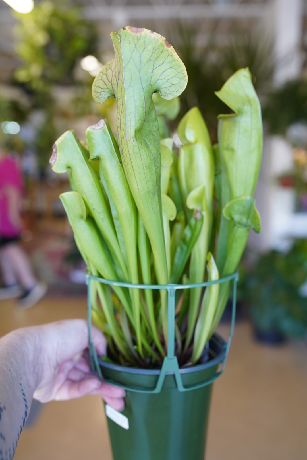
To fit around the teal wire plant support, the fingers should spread 17.6cm.
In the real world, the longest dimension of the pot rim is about 15.4cm.
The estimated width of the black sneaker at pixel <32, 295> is 8.6cm.
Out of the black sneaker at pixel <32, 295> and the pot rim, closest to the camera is the pot rim.
